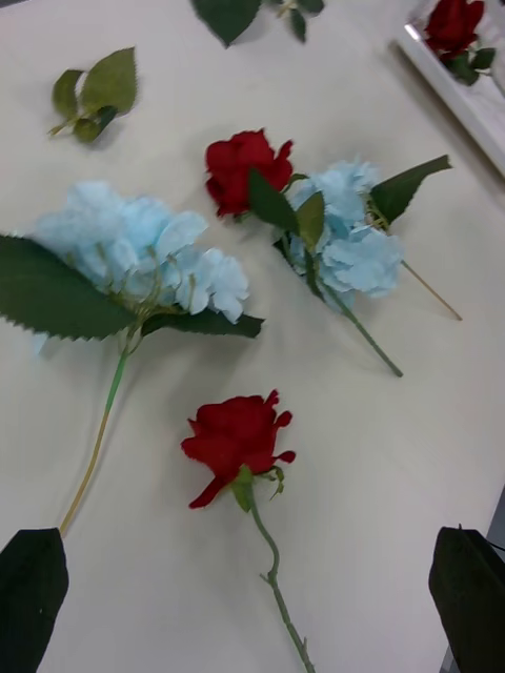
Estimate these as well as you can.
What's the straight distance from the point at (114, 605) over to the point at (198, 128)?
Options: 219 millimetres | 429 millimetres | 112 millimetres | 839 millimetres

429 millimetres

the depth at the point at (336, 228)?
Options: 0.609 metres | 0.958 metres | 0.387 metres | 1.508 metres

0.387 metres

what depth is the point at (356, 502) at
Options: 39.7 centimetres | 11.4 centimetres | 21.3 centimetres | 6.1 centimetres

39.7 centimetres

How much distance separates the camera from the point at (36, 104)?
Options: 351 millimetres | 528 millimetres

351 millimetres

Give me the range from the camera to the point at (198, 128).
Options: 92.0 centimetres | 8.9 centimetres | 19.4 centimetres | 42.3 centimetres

42.3 centimetres

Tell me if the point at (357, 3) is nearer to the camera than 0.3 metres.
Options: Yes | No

No

